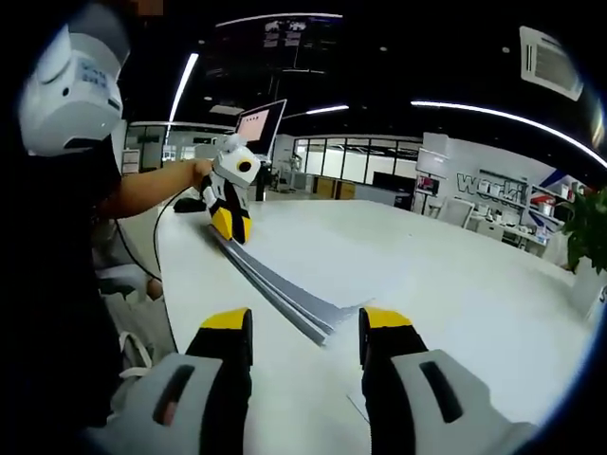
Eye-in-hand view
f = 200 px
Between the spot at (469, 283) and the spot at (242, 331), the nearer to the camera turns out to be the spot at (242, 331).
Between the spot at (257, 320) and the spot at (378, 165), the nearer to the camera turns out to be the spot at (257, 320).
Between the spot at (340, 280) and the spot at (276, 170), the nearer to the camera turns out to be the spot at (340, 280).
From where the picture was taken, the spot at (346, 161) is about 570.6 centimetres away.
